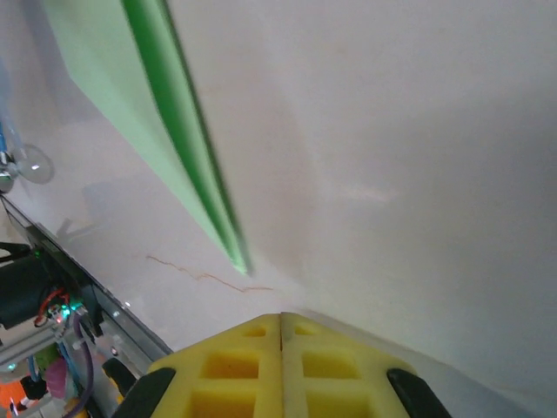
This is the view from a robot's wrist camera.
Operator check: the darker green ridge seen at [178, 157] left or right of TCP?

left

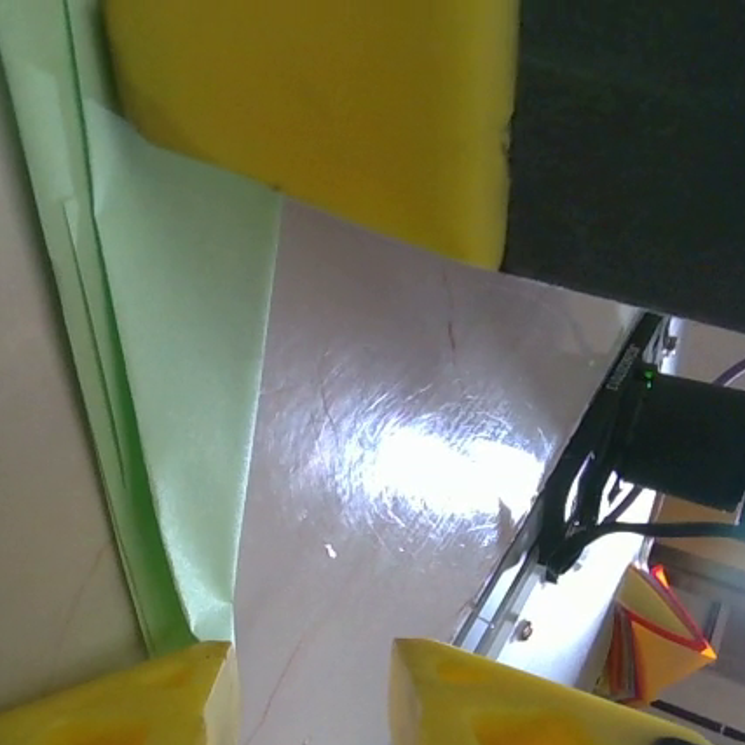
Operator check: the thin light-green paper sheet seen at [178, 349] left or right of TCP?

left

